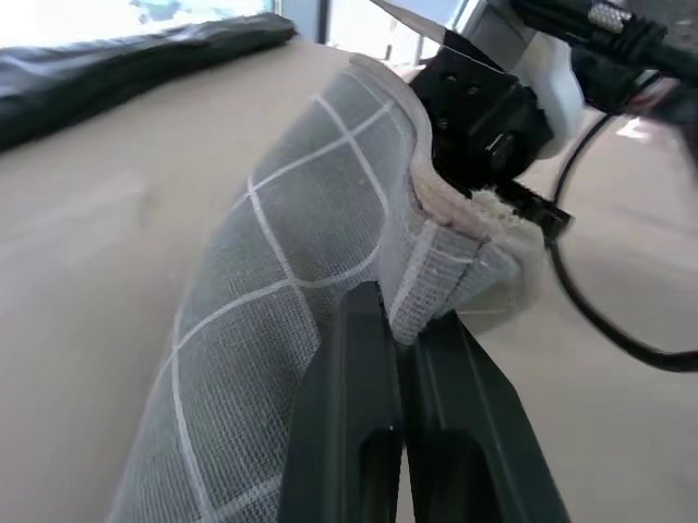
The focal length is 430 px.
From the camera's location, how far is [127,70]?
16.57 inches

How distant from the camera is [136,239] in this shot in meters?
0.25

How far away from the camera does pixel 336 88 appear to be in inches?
5.83

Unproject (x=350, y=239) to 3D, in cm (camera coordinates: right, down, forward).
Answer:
(0.0, -0.6, 11.4)

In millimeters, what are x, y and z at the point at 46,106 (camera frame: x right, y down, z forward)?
(-247, -127, 344)

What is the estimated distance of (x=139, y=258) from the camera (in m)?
0.24

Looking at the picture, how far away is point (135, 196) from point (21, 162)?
107 millimetres

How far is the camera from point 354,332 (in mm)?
67

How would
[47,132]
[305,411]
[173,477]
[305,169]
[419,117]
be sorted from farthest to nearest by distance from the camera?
[47,132] > [305,169] > [419,117] > [173,477] > [305,411]

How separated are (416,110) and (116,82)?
0.40 metres

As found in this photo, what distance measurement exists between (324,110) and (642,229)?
0.894ft

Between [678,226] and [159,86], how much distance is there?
50.7 cm

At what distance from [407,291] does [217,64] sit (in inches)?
22.83

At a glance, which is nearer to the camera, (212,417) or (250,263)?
(212,417)

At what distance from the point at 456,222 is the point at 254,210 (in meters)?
0.08

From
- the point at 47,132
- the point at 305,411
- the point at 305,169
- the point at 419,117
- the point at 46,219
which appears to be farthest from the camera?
the point at 47,132

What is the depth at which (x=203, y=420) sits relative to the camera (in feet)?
0.29

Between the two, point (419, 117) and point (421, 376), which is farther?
point (419, 117)

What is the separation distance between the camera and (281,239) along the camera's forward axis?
4.84 inches

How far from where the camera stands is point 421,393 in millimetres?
62

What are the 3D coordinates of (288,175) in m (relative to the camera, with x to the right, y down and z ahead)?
(-0.020, -0.028, 0.138)

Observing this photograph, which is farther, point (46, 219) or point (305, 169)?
point (46, 219)

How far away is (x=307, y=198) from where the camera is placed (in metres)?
0.13
